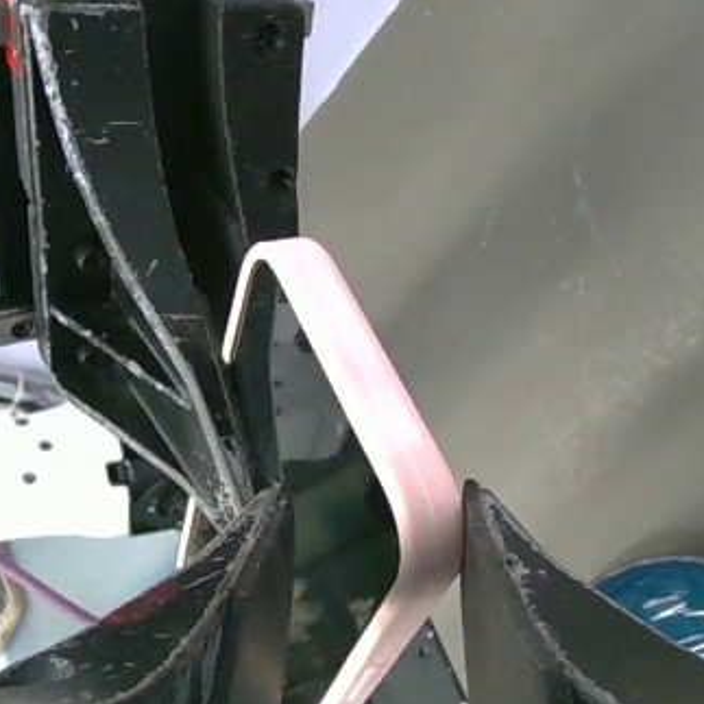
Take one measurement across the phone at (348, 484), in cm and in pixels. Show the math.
Real span ≈ 8.8 cm
Edge pixels: (321, 248), (373, 689)
Span in pixels = √((373 − 321)² + (689 − 248)²) = 444 px
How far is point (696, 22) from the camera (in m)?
0.446
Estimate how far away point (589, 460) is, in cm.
44.1
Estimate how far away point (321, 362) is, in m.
0.146
